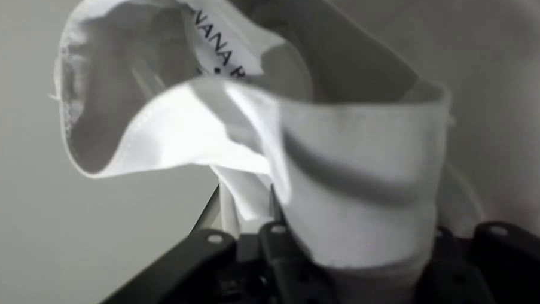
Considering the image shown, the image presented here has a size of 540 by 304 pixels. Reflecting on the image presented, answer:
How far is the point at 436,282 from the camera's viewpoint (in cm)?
9.9

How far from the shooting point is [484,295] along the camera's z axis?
9.5cm

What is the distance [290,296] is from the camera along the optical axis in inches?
3.58

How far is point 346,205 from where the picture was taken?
109 millimetres

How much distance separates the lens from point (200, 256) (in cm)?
11.1

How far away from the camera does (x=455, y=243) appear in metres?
0.123

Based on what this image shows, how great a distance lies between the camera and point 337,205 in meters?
0.110
